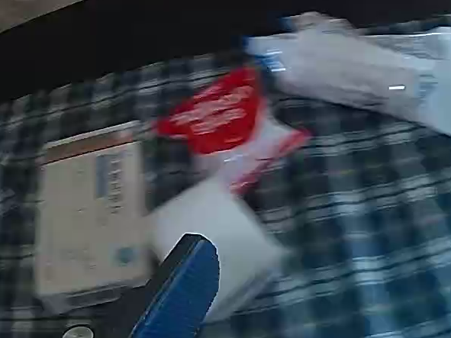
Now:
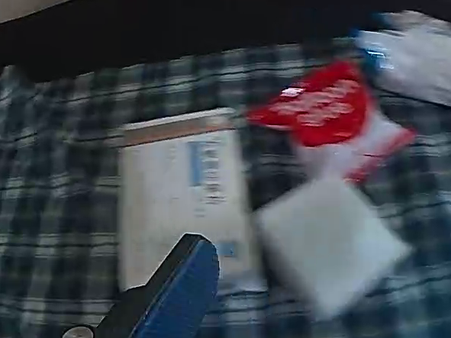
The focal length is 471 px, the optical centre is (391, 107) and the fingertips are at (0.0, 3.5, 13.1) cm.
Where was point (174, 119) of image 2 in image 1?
[87, 135]
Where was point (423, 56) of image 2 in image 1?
[317, 56]
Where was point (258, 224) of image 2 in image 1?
[150, 232]
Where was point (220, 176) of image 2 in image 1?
[121, 187]
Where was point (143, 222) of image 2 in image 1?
[57, 234]
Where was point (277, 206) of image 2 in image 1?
[166, 214]
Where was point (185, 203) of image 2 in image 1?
[90, 213]
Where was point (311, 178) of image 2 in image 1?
[206, 184]
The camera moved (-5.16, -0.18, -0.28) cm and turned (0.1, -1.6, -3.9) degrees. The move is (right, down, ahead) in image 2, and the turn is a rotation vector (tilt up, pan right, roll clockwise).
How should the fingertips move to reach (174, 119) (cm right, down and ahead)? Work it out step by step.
In image 1: (87, 135)
Lens distortion: too large to triangulate
Estimated depth ≈ 24.0 cm
Right of the camera ≈ -12.0 cm
Down from the camera ≈ 0.7 cm
From the fingertips = (right, down, depth) - fingertips = (-12.0, 0.7, 24.0) - (0.0, 3.5, 13.1) = (-12.0, -2.8, 10.9) cm
Would closing now pinch that exact spot? no
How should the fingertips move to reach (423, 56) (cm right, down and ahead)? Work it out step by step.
In image 1: (317, 56)
Lens distortion: small
Corrected for the turn = (317, 56) rotated by (-0.1, 1.6, 3.9) degrees = (334, 53)
Parallax in x = 334 - 423 = -89 px
Pixels from centre = 334 - 391 = -57 px
Depth = (focal length × move right - pixels from centre × move ahead) / parallax = (471 × (-5.16) - (-57) × (-0.28)) / (-89) = (-2430.36 - 15.96) / (-89) = -2446.32 / (-89) = 27.5 cm
Right of the camera = (x - centre x) × depth / focal length = (423 - 391) × 27.5 / 471 = 1.9 cm
Down from the camera = (y - centre y) × depth / focal length = (56 - 107) × 27.5 / 471 = -3.0 cm
From the fingertips = (right, down, depth) - fingertips = (1.9, -3.0, 27.5) - (0.0, 3.5, 13.1) = (1.9, -6.5, 14.4) cm
Would closing now pinch that exact spot? no
